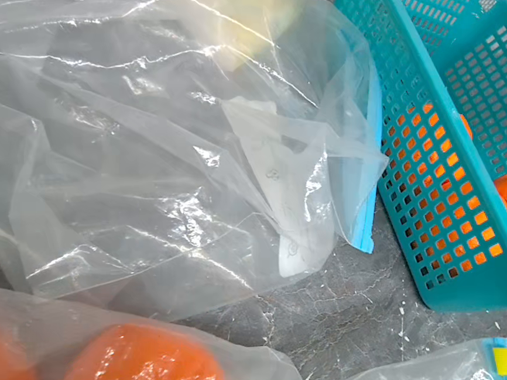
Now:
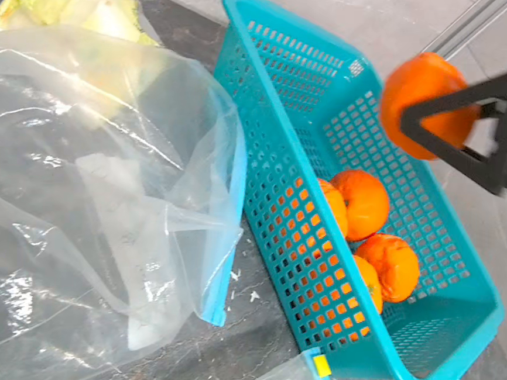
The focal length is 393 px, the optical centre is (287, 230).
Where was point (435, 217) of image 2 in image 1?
out of view
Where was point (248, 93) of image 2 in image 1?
[371, 15]
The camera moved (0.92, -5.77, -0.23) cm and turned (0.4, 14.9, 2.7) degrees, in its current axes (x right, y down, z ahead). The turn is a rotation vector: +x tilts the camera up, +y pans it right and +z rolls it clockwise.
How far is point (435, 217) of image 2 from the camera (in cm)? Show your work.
In image 1: out of view, so can't triangulate
Estimated depth ≈ 47.5 cm
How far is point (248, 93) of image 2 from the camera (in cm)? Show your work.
In image 1: (371, 15)
Lens distortion: small, but non-square pixels can throw off triangulation
Estimated depth ≈ 34.3 cm
